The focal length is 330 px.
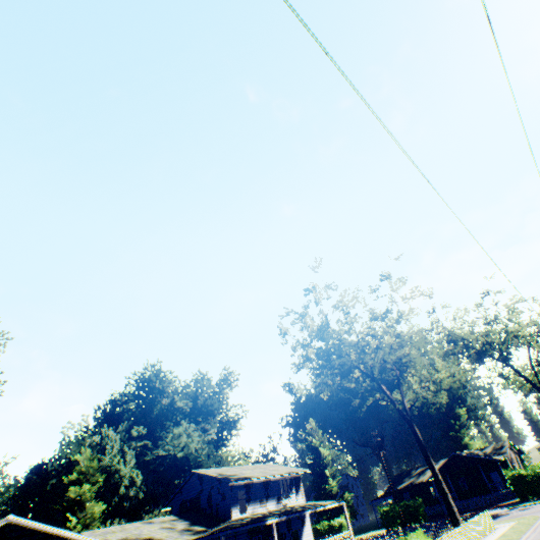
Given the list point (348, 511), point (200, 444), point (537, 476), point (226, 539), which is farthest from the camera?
point (348, 511)

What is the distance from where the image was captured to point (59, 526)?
4217 centimetres

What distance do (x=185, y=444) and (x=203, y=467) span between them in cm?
375

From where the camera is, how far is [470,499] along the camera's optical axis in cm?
4351

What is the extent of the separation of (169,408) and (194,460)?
31.8 ft

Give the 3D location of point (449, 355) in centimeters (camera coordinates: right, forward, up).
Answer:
(3259, 5652, -1591)

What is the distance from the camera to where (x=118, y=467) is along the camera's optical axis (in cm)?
4160

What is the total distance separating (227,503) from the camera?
30.4 m

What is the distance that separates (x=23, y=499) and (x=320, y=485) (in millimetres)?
44003

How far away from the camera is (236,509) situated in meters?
30.1

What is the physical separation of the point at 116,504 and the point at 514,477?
1876 inches

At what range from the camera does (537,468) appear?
115 feet

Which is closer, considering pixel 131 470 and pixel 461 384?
pixel 131 470

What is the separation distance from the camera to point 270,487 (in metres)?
33.7

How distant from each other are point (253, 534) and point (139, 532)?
32.8 ft

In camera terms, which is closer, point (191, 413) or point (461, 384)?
point (191, 413)

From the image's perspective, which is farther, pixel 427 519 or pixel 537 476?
pixel 427 519

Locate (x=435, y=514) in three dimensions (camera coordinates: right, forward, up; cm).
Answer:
(2641, 4985, -3916)

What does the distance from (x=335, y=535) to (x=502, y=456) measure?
3159 centimetres

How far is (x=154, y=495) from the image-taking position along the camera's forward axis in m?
44.8

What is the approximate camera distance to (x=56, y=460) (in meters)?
41.4

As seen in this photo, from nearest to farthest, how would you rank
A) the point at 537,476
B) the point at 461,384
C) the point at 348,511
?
the point at 537,476, the point at 348,511, the point at 461,384

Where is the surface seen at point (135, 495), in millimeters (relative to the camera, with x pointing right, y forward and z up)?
(-16511, 41713, -28426)
